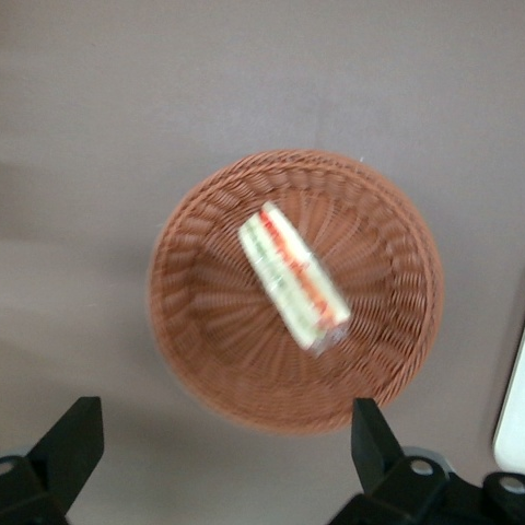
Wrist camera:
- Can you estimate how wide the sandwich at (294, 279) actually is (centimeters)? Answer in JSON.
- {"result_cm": 5.4}
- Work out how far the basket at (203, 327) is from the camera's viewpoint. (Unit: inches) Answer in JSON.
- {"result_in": 18.7}
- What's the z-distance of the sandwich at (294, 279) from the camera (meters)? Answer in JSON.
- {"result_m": 0.370}
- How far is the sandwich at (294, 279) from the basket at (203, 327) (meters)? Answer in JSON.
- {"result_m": 0.151}
